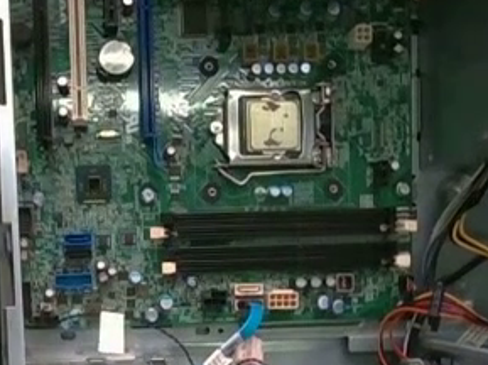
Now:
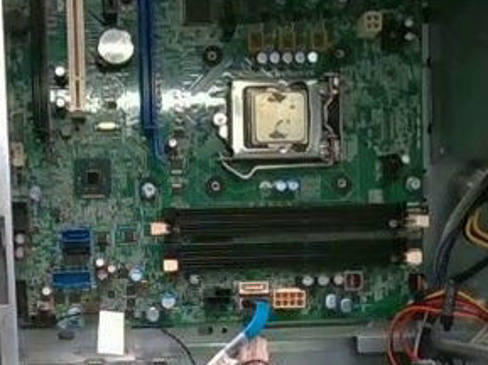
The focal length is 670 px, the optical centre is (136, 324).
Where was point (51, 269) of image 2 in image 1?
[54, 271]
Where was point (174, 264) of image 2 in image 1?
[172, 266]
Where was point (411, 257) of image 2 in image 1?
[400, 260]
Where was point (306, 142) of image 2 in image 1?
[299, 149]
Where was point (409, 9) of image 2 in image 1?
[399, 21]
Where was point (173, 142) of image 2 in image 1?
[171, 150]
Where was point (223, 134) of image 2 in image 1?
[220, 141]
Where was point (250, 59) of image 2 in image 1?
[245, 70]
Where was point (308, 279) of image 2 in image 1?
[301, 281]
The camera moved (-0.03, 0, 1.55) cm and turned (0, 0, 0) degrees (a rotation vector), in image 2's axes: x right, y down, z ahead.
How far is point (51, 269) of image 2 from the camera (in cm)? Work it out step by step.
In image 1: (54, 271)
Lens distortion: small
Without the rotation = (54, 271) rotated by (0, 0, 0) degrees = (54, 271)
Parallax in x = 54 - 51 = 3 px, too small to triangulate
Depth ~ 39.0 cm
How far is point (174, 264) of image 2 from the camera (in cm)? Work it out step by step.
In image 1: (172, 266)
Lens distortion: small
Without the rotation = (172, 266) rotated by (0, 0, 0) degrees = (172, 266)
Parallax in x = 172 - 174 = -2 px, too small to triangulate
Depth ~ 37.9 cm
